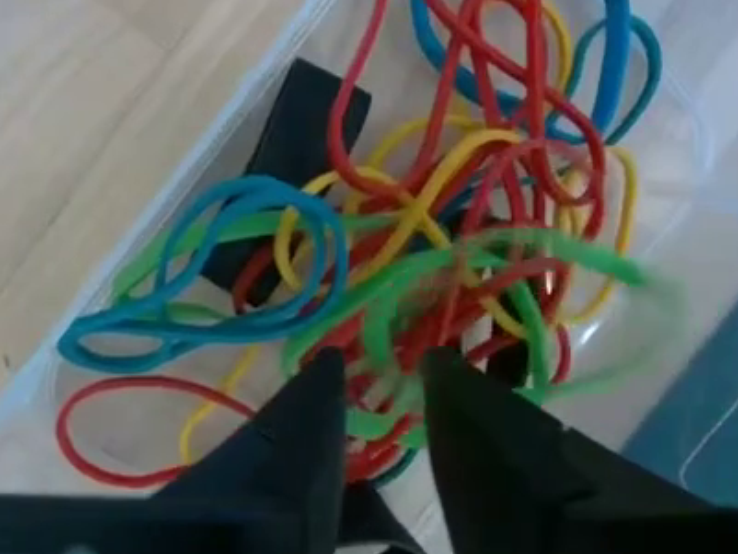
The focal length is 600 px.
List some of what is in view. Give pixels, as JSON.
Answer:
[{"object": "blurred green band", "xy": [578, 253]}]

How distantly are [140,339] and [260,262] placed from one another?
0.125ft

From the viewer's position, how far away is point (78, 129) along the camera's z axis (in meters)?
0.12

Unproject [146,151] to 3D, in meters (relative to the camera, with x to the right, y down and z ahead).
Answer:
(-0.050, -0.028, 0.129)

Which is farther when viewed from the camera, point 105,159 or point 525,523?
point 105,159

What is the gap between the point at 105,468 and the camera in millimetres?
144

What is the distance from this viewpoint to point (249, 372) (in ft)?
0.49

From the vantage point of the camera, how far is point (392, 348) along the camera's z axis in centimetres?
12.2

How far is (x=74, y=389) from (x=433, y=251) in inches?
3.56

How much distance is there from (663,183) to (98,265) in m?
0.16

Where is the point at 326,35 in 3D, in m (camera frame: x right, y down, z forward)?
(-0.010, -0.056, 0.137)

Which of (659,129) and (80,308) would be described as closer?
(80,308)

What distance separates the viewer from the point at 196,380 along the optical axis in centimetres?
14.6

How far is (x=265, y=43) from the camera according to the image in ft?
0.43

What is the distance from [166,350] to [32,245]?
38mm

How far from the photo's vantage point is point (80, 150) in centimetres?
12.4

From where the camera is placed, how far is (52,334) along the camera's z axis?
0.432 feet
